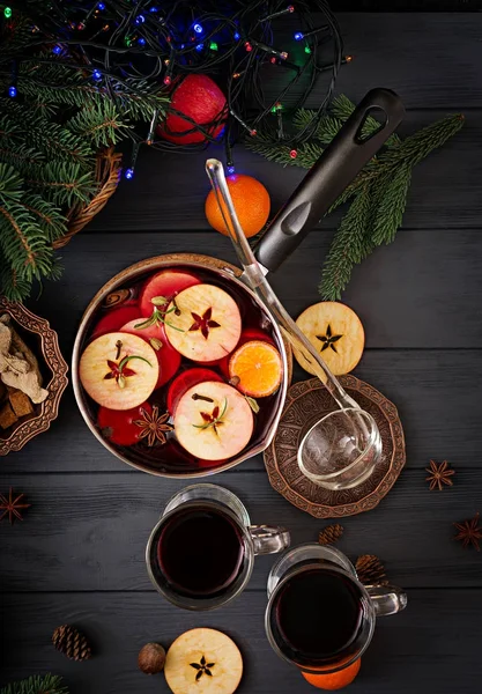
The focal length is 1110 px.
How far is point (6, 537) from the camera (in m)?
1.024
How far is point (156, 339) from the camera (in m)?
0.935
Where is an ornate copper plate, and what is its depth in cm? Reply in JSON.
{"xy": [301, 422], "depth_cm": 101.3}
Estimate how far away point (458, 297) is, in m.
1.033
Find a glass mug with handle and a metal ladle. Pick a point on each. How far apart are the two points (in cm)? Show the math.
Glass mug with handle: pixel (207, 547), depth ≈ 95.1 cm
Metal ladle: pixel (335, 429), depth ≈ 98.2 cm
Difference across the image ≈ 15.0 cm
Depth difference = 98.2 - 95.1 = 3.1 cm
Distance = sqrt(difference across the image^2 + depth difference^2) = sqrt(15.0^2 + 3.1^2) = 15.3 cm
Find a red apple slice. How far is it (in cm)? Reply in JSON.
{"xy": [213, 421], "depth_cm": 93.0}
